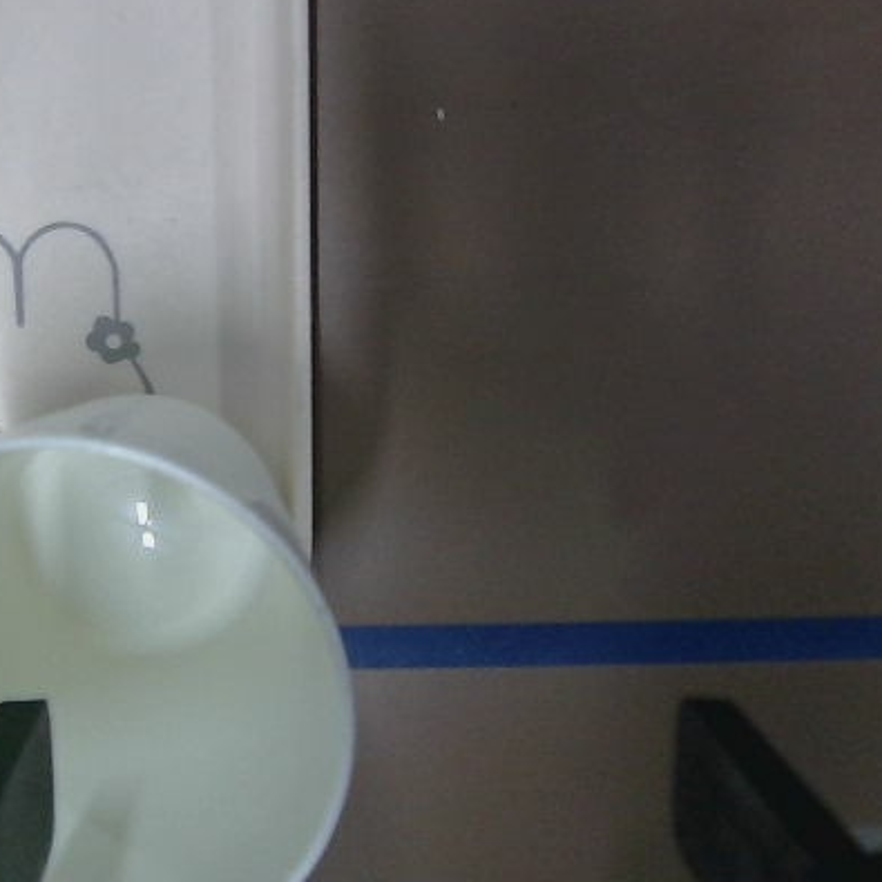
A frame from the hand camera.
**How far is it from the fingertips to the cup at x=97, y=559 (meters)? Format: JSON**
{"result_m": 0.081}

